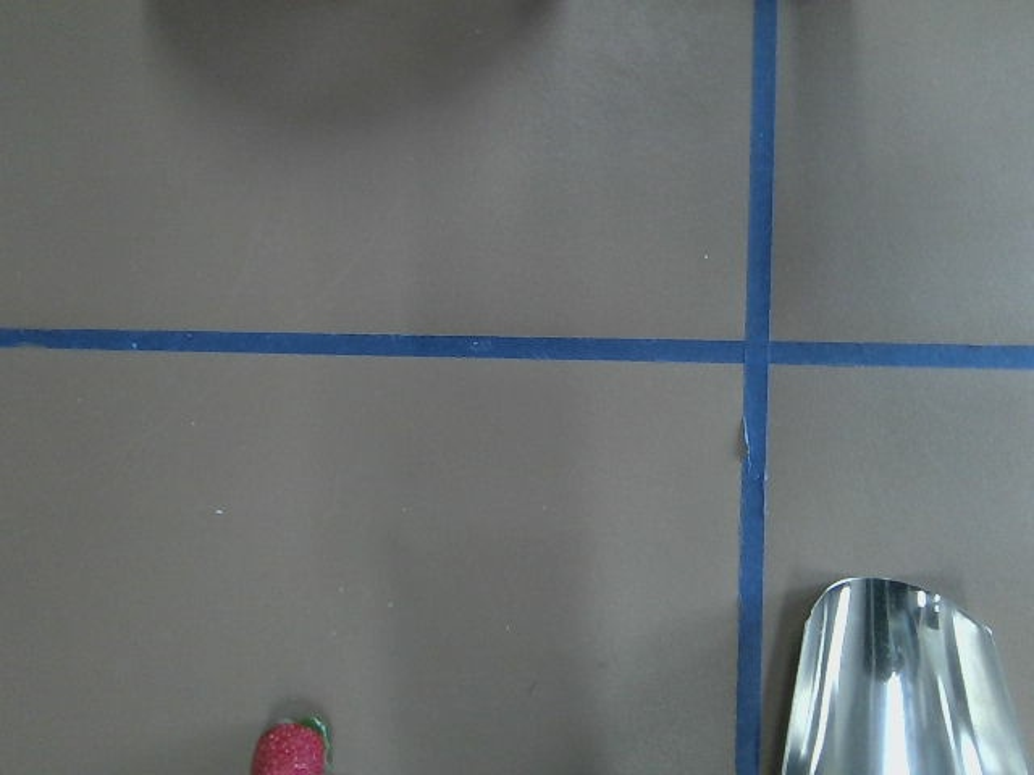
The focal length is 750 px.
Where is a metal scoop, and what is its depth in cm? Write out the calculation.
Pixel: (897, 678)
Edges: (795, 676), (1002, 676)
Apparent span = 1002 − 795 = 207 px
Real span ≈ 8.2 cm
Distance = focal length × real span ÷ apparent span = 750 × 8.2 ÷ 207 = 29.7 cm
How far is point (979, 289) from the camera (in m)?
0.319
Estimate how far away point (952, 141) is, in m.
0.321
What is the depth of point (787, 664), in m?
0.324
